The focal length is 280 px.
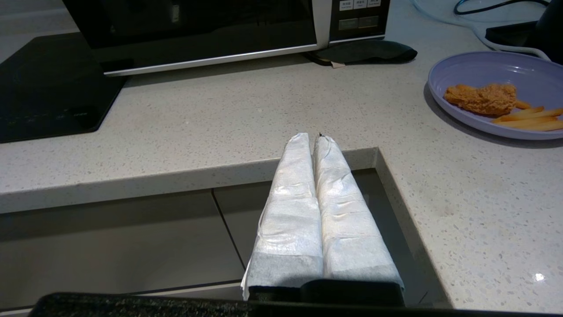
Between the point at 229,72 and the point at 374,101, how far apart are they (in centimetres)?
25.6

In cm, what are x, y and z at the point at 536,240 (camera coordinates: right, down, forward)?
(22.5, 7.1, 24.5)

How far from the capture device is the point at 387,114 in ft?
1.25

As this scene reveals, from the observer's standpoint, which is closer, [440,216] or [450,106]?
[440,216]

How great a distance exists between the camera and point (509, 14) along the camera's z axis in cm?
56.8

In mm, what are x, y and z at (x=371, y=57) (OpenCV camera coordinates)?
(152, -173, 476)

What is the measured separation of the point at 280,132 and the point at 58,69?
511 millimetres

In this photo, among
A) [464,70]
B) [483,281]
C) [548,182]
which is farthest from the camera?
[464,70]

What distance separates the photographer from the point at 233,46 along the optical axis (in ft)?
1.50

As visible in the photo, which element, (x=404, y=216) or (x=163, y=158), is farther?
(x=163, y=158)

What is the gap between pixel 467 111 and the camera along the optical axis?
36.7 centimetres

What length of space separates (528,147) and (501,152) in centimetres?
3.3

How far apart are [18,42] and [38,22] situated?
7.8 centimetres

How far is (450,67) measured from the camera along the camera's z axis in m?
0.42

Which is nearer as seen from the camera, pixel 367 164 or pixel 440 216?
pixel 440 216

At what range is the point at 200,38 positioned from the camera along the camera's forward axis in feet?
1.46

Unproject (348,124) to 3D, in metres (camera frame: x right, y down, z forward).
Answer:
(0.088, -0.047, 0.374)

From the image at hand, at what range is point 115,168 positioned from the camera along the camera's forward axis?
1.163 feet

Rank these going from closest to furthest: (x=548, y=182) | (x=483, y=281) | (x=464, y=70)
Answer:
(x=483, y=281)
(x=548, y=182)
(x=464, y=70)

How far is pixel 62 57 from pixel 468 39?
2.716ft

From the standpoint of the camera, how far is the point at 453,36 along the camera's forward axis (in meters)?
0.52

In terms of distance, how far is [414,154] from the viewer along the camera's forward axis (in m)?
0.33

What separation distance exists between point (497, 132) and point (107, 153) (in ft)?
1.59
